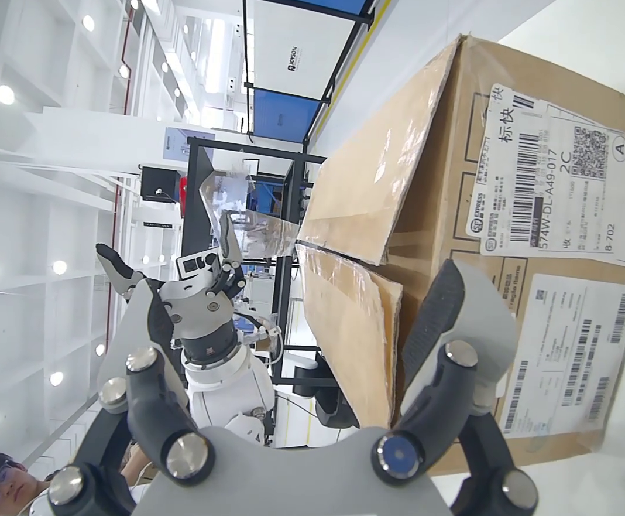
- How far away from the viewer does the spot at (467, 104) sit? Measure in cm. Answer in JSON.
- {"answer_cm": 12.8}
- Quick one: depth of the spot at (390, 486)? Measure in cm. Answer in JSON.
- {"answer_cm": 6.0}
- depth of the spot at (419, 232)
Measure in cm. Answer in JSON.
- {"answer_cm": 15.1}
